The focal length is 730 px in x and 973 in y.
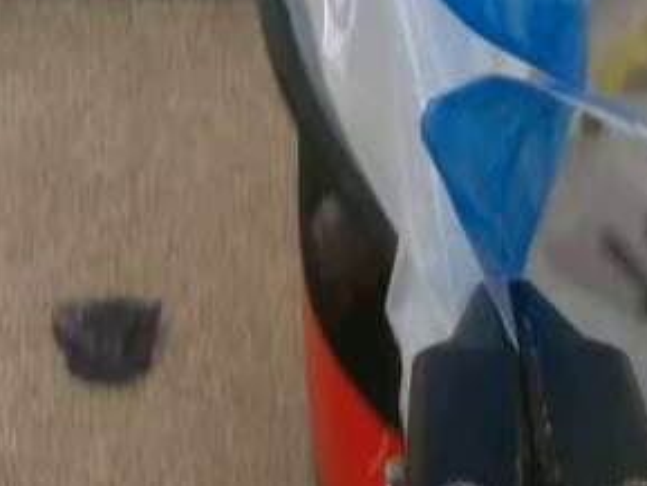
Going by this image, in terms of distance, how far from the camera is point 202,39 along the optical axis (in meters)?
0.58

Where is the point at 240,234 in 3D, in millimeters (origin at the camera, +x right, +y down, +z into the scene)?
(-53, -4, 506)

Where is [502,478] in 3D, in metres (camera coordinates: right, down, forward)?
(0.023, 0.023, 0.091)

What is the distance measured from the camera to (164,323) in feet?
1.55

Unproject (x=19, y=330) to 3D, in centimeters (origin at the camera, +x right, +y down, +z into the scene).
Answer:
(-17.8, 4.0, 46.5)

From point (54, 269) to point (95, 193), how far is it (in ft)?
0.16

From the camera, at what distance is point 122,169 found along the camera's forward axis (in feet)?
1.72

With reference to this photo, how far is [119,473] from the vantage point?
1.401 ft

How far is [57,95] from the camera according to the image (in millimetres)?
549

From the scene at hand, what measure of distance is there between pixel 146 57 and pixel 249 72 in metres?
0.07

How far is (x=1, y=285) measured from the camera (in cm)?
47.8

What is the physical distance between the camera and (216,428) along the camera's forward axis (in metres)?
0.44

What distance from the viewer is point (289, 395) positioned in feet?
1.49

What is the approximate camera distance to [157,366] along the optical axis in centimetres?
45.9
